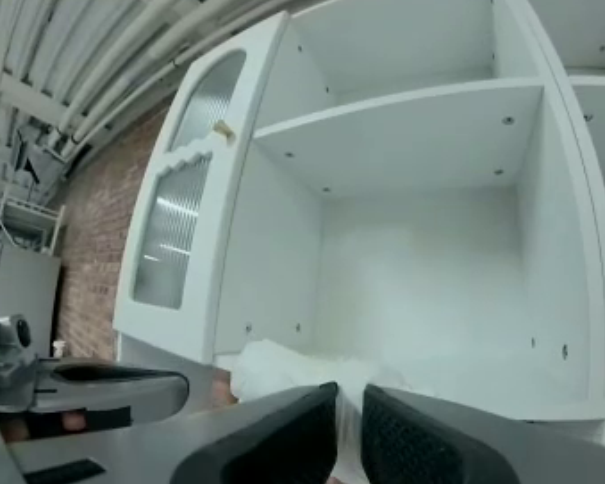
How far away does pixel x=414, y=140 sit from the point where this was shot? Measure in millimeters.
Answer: 337 millimeters.
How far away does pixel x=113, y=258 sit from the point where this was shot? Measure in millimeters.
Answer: 1332 millimeters.
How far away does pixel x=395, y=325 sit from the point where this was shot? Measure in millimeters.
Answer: 436 millimeters.
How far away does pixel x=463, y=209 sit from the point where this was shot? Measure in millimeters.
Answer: 423 millimeters.
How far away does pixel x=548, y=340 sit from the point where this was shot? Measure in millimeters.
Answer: 216 millimeters.
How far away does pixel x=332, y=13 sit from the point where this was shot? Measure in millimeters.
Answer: 449 millimeters.
